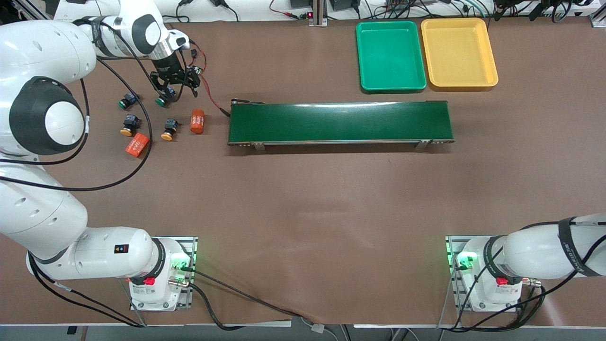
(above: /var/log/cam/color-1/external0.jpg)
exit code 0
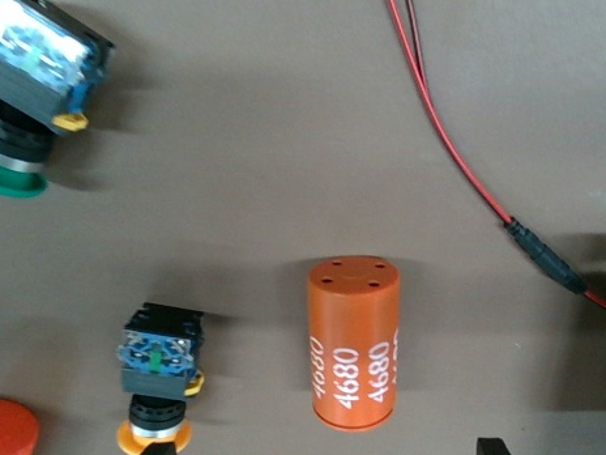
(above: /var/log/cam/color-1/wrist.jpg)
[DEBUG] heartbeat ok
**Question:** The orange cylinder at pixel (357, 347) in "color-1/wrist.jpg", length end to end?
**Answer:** 88 mm

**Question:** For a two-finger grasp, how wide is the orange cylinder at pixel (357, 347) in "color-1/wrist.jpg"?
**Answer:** 43 mm

